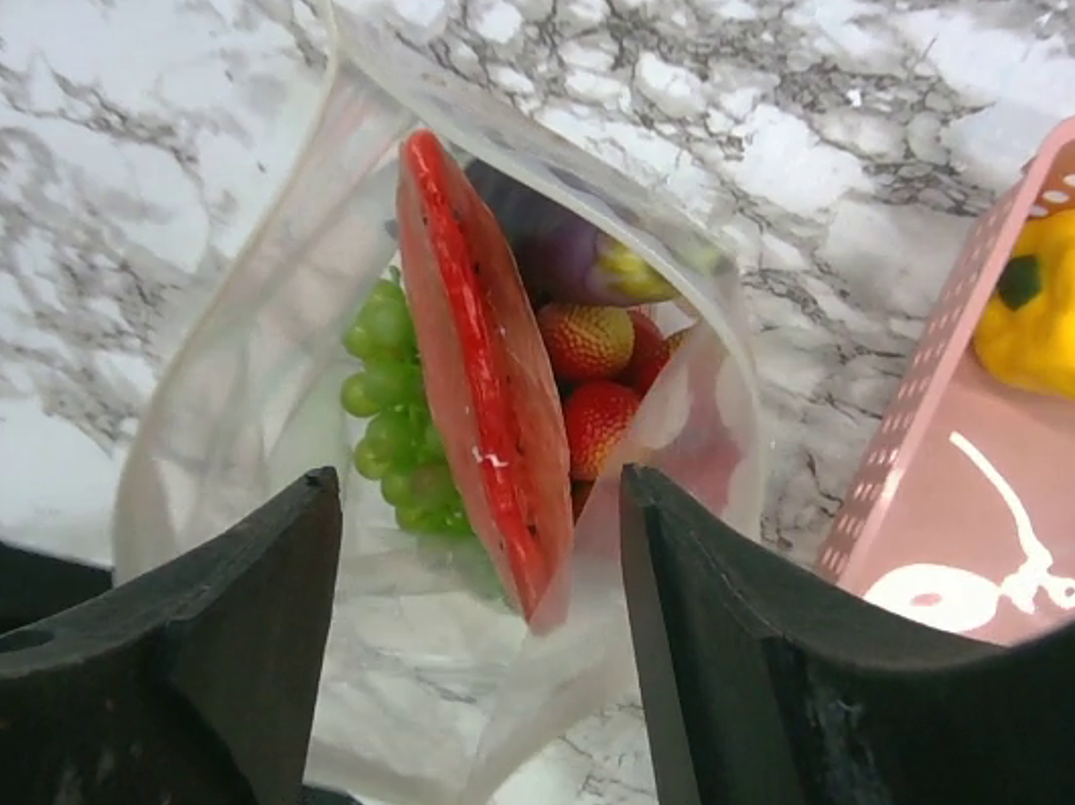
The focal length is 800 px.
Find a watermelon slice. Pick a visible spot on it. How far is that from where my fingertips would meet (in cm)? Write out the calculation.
Where the fingertips would meet: at (484, 489), depth ≈ 14.9 cm
Watermelon slice: at (489, 380), depth ≈ 23.2 cm
Ahead = object depth − fingertip depth = 23.2 − 14.9 = 8.3 cm
Right of the fingertips ≈ -0.2 cm
Down from the fingertips ≈ -2.1 cm
Total distance = √(ahead² + right² + down²) = √(8.3² + (-0.2)² + (-2.1)²) = 8.6 cm
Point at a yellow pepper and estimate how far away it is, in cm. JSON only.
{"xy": [1069, 319], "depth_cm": 27.5}
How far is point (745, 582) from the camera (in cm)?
8.9
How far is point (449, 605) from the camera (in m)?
0.37
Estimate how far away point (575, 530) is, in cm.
24.6
